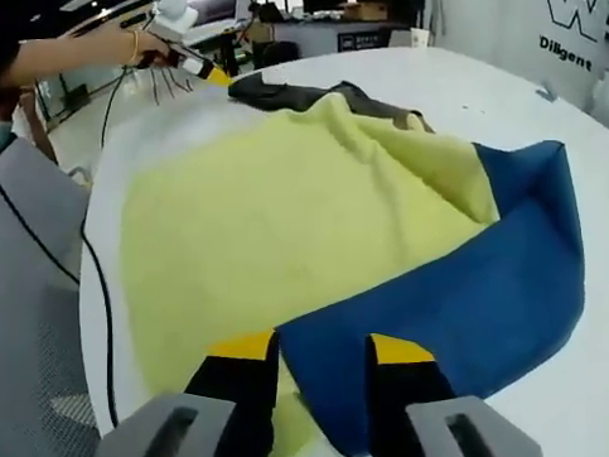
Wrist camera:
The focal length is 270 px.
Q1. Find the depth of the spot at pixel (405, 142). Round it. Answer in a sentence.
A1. The camera is 24 centimetres from the spot at pixel (405, 142).

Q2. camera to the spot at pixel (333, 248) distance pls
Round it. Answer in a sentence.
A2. The camera is 20 centimetres from the spot at pixel (333, 248).

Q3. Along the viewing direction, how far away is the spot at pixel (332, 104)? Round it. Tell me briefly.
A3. 30 centimetres from the camera.

